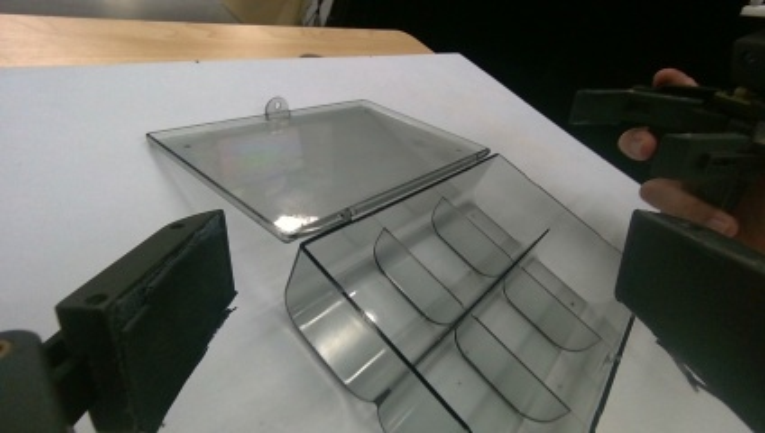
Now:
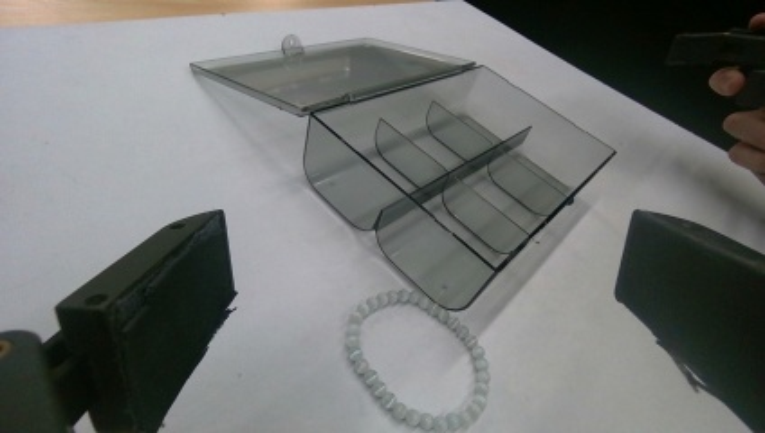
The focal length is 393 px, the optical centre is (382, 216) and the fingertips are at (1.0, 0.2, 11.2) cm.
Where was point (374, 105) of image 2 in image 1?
[378, 216]
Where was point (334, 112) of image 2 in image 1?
[329, 236]
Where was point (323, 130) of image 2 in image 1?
[315, 270]
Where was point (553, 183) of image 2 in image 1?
[569, 299]
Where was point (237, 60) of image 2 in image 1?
[208, 128]
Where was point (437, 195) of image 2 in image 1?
[449, 333]
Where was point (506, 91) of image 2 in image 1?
[525, 188]
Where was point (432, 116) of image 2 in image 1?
[437, 213]
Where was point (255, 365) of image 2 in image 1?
out of view
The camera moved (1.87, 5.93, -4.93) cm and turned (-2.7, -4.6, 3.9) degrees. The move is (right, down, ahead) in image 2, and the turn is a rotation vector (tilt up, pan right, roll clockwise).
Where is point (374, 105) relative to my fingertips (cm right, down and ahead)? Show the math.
Same point in image 1: (378, 216)
Lens distortion: small
Without the rotation = (378, 216) rotated by (2.7, 4.6, -3.9) degrees = (409, 197)
Disparity in y = 197 - 105 = 92 px
Pixels from centre = 197 - 216 = -19 px
Depth = (focal length * move down - pixels from centre * move ahead) / disparity = (393 * 5.93 - (-19) * (-4.93)) / 92 = (2330.49 - 93.67) / 92 = 2236.82 / 92 = 24.3 cm
Right of the camera = (x - centre x) * depth / focal length = (374 - 382) * 24.3 / 393 = -0.5 cm
Down from the camera = (y - centre y) * depth / focal length = (105 - 216) * 24.3 / 393 = -6.9 cm
From the fingertips = (right, down, depth) - fingertips = (-0.5, -6.9, 24.3) - (1.0, 0.2, 11.2) = (-1.5, -7.1, 13.1) cm
Between the fingers? no
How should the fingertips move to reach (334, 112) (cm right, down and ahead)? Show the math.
Same point in image 1: (329, 236)
Lens distortion: small
Without the rotation = (329, 236) rotated by (2.7, 4.6, -3.9) degrees = (362, 220)
Disparity in y = 220 - 112 = 108 px
Pixels from centre = 220 - 216 = 4 px
Depth = (focal length * move down - pixels from centre * move ahead) / disparity = (393 * 5.93 - 4 * (-4.93)) / 108 = (2330.49 - (-19.72)) / 108 = 2350.21 / 108 = 21.8 cm
Right of the camera = (x - centre x) * depth / focal length = (334 - 382) * 21.8 / 393 = -2.7 cm
Down from the camera = (y - centre y) * depth / focal length = (112 - 216) * 21.8 / 393 = -5.8 cm
From the fingertips = (right, down, depth) - fingertips = (-2.7, -5.8, 21.8) - (1.0, 0.2, 11.2) = (-3.7, -6.0, 10.6) cm
Between the fingers? no
